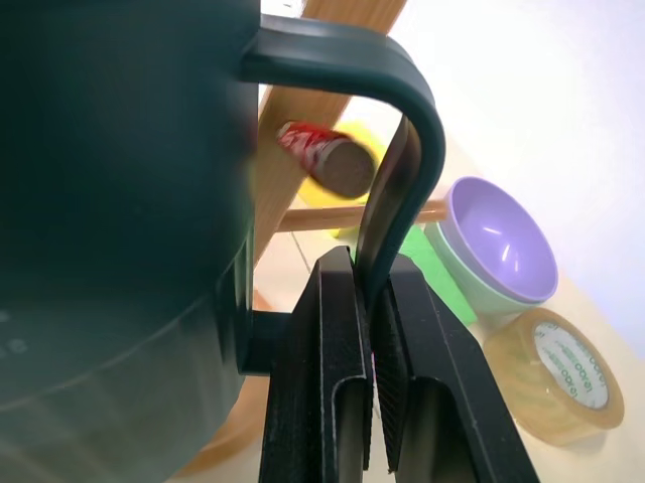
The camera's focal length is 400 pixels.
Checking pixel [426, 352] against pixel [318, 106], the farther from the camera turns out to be pixel [318, 106].
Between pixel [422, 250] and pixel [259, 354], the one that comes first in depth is pixel [259, 354].
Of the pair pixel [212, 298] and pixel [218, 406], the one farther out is pixel [218, 406].
